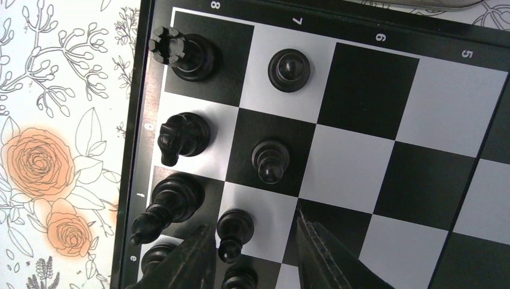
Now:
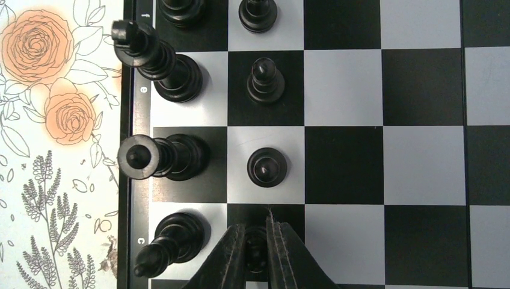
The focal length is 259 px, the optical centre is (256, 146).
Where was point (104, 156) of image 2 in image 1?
[97, 272]
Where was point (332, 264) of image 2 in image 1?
out of view
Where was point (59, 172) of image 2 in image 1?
[58, 275]
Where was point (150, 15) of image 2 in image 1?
[144, 195]
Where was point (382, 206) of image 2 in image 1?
out of view
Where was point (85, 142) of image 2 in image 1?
[81, 258]
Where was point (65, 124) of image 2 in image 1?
[65, 238]
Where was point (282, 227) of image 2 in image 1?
on the gripper
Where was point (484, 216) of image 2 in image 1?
out of view
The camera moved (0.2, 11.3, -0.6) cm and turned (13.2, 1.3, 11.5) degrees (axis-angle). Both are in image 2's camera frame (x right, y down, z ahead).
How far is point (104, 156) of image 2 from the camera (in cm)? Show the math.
Match in image 1: (97, 272)
Lens distortion: small
Without the rotation = (97, 272) rotated by (-13.2, -1.3, -11.5) degrees = (100, 398)
Parallax in y = 398 - 156 = 242 px
Pixels from centre = 398 - 146 = 252 px
Depth = (focal length × move down - pixels from centre × move ahead) / parallax = (259 × 11.3 - 252 × (-0.6)) / 242 = (2926.7 - (-151.2)) / 242 = 3077.9 / 242 = 12.7 cm
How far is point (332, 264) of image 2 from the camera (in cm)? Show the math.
Match in image 1: out of view, so can't triangulate
Estimated depth ≈ 10.4 cm
